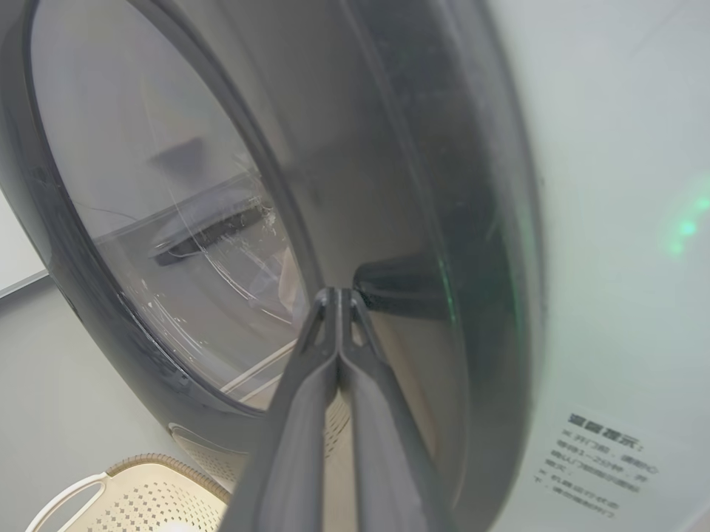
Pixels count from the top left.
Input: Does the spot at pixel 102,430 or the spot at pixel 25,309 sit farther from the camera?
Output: the spot at pixel 25,309
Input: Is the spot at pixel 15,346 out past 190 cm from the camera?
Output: no
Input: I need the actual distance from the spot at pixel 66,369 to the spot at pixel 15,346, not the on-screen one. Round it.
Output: about 17 cm
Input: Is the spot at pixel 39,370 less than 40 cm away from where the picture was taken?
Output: no
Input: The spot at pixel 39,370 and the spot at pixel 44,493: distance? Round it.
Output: about 29 cm
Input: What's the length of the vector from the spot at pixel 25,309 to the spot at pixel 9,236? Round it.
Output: about 25 cm
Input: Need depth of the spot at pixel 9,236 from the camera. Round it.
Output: about 69 cm
